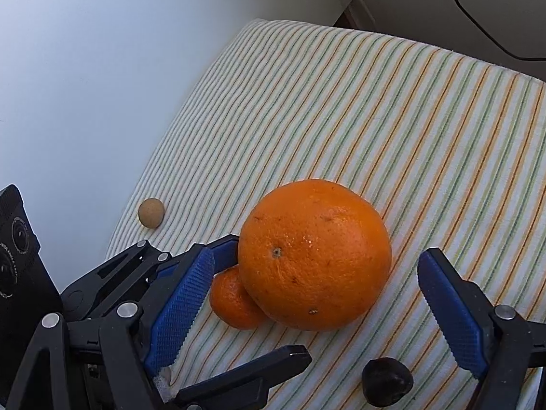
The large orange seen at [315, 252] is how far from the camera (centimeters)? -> 10.8 centimeters
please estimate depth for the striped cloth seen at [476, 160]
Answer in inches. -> 5.2 inches
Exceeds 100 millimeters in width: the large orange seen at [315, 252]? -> nope
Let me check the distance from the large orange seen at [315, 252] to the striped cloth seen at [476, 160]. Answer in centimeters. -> 9.2 centimeters
